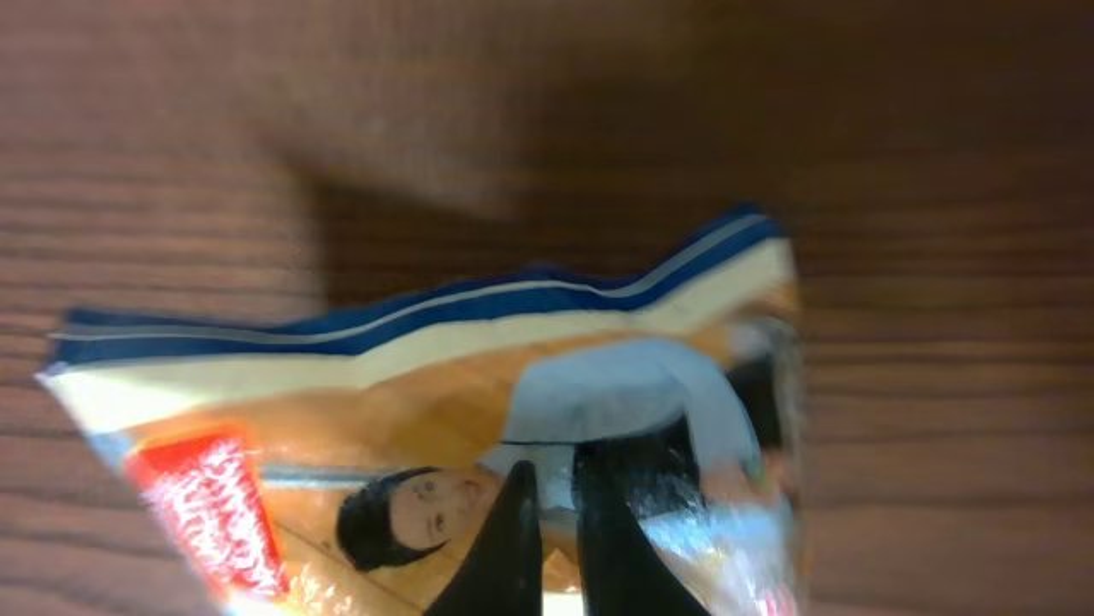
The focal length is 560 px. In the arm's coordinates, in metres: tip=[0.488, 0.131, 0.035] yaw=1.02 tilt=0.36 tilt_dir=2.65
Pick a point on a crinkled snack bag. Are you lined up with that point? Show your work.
Crinkled snack bag: pixel (499, 445)
Going straight down, the gripper lands at: (546, 437)
Offset right in the image ≈ -0.007 m
Offset up in the image ≈ 0.011 m
Image right, in the arm's axes = (cos(yaw), sin(yaw)) = (cos(1.02), sin(1.02)) = (0.523, 0.852)
Image up, in the arm's axes = (-sin(yaw), cos(yaw)) = (-0.852, 0.523)
Move = offset right × image right + offset up × image up = -0.007 × (0.523, 0.852) + 0.011 × (-0.852, 0.523) = (-0.013, 0.000) m
Target = tip + move = (0.488, 0.131) + (-0.013, 0.000) = (0.475, 0.131) m
Distance to move = √((-0.013)² + 0.000²) = 0.013 m
Lined up (within 0.02 m)? 0.013 < 0.02, so yes
